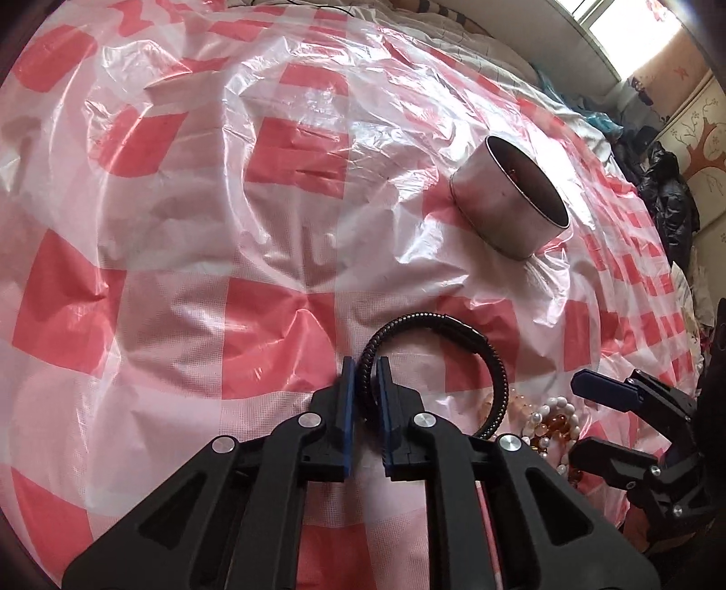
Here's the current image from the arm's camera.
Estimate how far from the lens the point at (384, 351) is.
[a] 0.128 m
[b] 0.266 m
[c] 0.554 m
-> a
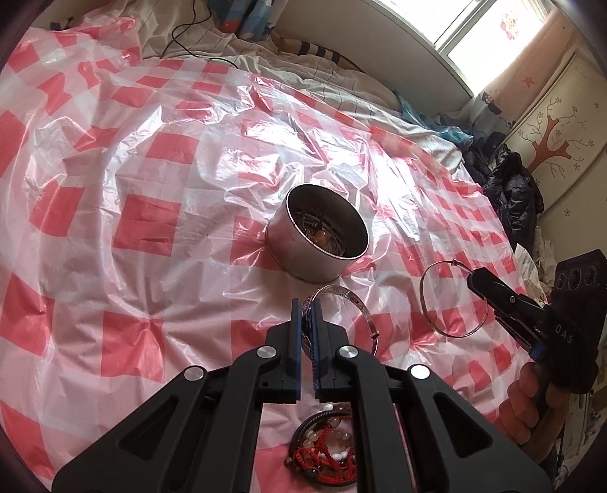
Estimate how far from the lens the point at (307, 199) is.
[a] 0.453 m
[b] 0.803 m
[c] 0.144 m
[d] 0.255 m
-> d
